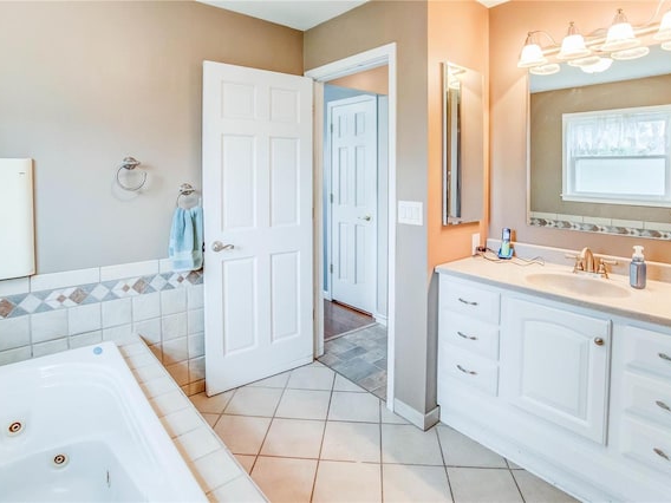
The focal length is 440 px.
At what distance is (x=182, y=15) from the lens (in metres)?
2.48

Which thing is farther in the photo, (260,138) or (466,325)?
(260,138)

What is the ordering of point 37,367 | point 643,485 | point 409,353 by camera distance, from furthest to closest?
1. point 409,353
2. point 37,367
3. point 643,485

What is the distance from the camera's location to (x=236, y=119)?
2603mm

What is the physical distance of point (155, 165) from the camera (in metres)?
2.46

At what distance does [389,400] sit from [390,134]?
1.53 m

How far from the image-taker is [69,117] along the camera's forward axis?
2.17m

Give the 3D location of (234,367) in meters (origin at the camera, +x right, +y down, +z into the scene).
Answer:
(-0.64, 0.74, 2.78)

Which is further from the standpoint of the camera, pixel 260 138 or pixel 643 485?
pixel 260 138

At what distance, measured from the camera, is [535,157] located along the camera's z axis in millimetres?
2415

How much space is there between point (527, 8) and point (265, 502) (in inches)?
104

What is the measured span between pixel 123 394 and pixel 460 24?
2.45 m

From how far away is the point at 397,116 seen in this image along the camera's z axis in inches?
91.9

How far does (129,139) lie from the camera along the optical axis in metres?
2.36

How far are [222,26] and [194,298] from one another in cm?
165

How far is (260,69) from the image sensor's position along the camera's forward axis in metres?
2.82

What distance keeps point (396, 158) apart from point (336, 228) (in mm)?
2124

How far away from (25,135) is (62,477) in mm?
1524

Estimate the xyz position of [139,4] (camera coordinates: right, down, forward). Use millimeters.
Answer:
(-1030, -1305, 2330)

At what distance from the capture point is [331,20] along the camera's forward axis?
273cm

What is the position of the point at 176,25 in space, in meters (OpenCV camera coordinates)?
(-0.89, -1.27, 2.47)

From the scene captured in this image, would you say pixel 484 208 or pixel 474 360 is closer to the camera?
pixel 474 360

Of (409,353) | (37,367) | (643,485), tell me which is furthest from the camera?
(409,353)
